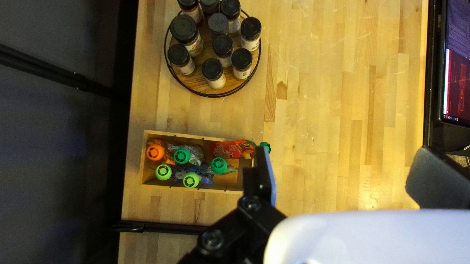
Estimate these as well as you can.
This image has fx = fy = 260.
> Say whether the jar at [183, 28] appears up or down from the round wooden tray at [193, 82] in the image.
up
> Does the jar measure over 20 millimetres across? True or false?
True.
